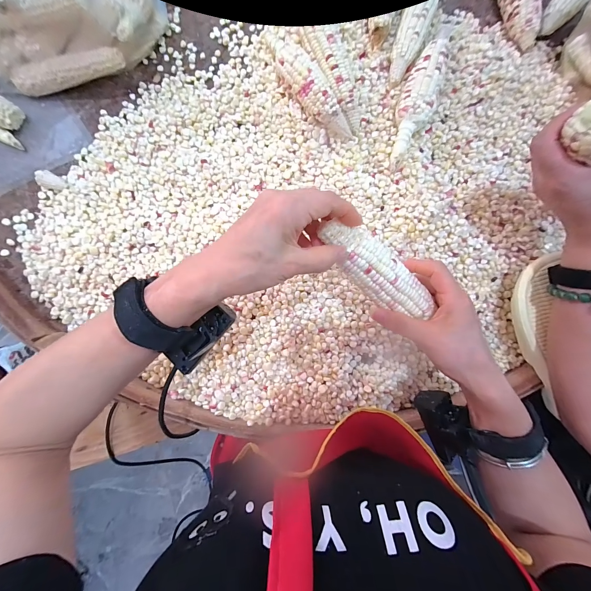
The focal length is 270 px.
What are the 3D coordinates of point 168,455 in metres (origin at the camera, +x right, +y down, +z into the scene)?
(-0.457, 0.575, 0.952)

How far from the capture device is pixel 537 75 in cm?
40.7

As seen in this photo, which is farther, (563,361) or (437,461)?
(563,361)

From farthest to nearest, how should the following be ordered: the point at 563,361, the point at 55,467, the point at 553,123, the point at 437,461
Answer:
the point at 563,361, the point at 553,123, the point at 437,461, the point at 55,467

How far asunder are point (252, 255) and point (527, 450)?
284mm

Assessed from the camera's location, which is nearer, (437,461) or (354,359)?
(437,461)

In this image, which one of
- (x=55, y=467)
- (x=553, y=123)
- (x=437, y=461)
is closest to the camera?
(x=55, y=467)

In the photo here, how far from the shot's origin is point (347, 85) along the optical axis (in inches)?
14.49

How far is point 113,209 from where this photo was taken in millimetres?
390

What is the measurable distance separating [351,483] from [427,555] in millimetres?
56

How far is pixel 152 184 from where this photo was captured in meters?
0.40

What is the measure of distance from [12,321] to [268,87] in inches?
18.65

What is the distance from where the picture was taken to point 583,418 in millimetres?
307

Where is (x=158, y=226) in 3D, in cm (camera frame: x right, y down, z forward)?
(-20.2, -10.2, 39.0)

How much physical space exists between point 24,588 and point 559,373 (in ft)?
1.61

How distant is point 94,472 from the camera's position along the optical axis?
0.97 metres

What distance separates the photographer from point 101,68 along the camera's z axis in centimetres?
38.7

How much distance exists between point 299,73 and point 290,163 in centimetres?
10.9

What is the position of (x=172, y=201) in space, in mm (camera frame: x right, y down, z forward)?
(-186, -143, 402)

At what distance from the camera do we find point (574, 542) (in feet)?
0.75

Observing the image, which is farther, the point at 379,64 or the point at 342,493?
the point at 379,64

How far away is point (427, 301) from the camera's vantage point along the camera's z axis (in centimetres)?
24.8

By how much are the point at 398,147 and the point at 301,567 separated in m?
0.45
